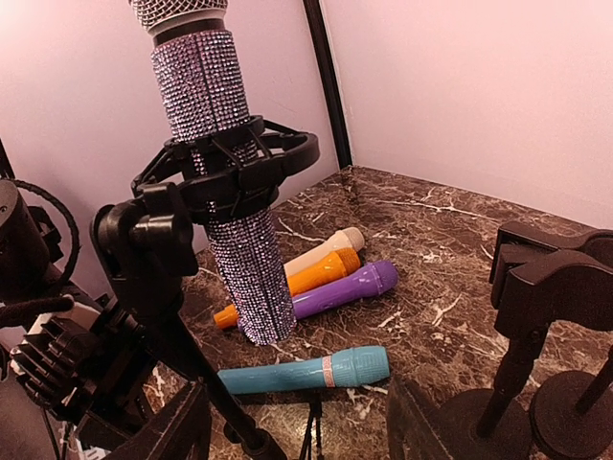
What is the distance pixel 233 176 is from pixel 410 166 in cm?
73.0

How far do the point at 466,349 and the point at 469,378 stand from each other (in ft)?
0.136

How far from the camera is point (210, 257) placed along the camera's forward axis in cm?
65.1

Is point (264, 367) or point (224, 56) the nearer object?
point (224, 56)

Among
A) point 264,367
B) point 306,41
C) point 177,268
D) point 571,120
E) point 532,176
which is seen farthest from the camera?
point 306,41

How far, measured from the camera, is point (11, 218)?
135 mm

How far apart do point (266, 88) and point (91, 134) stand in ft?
1.355

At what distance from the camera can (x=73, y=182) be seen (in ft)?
1.707

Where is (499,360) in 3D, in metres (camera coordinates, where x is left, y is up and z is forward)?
(-0.235, -0.152, 0.313)

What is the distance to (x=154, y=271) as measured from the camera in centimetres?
9.6

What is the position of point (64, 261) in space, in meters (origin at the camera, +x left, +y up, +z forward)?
(0.471, -0.061, 0.546)

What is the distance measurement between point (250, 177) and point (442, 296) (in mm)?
387

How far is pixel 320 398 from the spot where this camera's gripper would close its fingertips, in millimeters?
283

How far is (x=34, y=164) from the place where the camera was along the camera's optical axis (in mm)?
462

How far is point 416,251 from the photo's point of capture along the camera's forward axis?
0.521 metres

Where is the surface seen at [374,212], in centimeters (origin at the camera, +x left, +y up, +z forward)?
(-15.7, 3.8, 65.6)

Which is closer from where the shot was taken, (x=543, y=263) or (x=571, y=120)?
(x=543, y=263)

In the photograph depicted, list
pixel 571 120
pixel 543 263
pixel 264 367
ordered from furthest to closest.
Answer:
1. pixel 571 120
2. pixel 264 367
3. pixel 543 263

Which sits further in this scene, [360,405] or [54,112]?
[54,112]

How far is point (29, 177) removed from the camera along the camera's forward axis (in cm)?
46.1

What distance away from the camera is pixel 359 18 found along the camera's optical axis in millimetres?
657

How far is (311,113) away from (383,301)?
57.4cm

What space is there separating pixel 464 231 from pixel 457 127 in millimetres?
243

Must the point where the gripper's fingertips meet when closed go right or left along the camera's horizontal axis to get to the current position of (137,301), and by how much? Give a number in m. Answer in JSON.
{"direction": "left", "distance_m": 0.053}

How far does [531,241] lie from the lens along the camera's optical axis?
0.140 m

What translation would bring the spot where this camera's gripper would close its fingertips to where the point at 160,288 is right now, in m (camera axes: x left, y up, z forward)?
(0.045, 0.033, 0.005)

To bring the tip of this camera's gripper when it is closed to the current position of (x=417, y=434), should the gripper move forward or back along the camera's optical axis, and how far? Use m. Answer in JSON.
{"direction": "back", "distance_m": 0.024}
